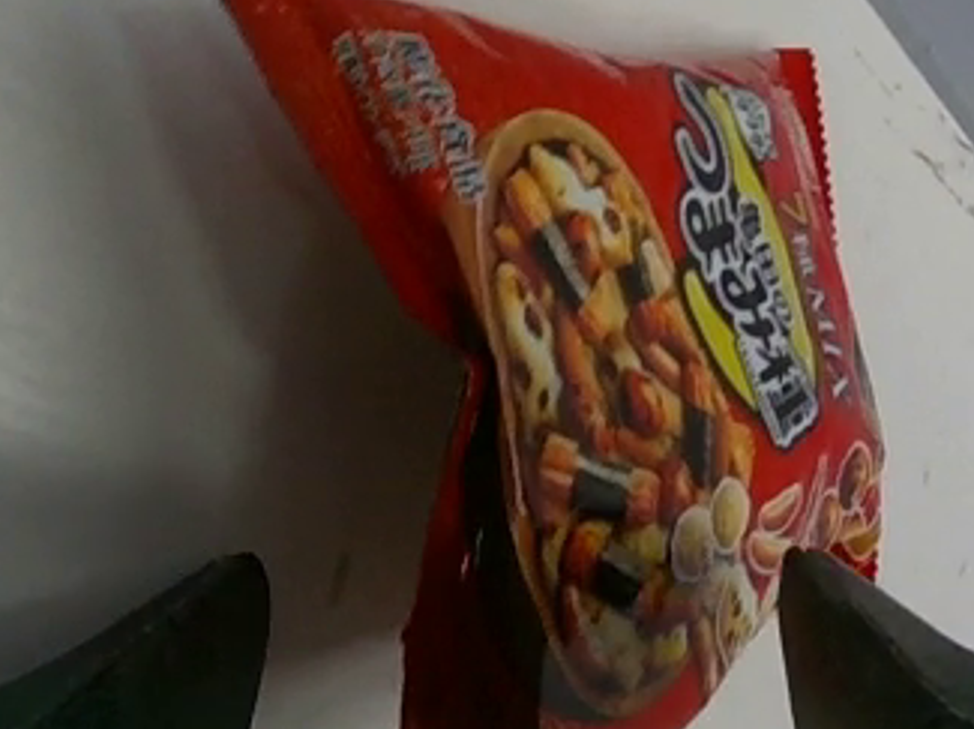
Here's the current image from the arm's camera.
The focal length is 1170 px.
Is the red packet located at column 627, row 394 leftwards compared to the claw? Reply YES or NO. NO.
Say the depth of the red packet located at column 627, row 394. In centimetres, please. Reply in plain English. From the viewpoint of this photo, the red packet located at column 627, row 394 is 14.4 centimeters away.
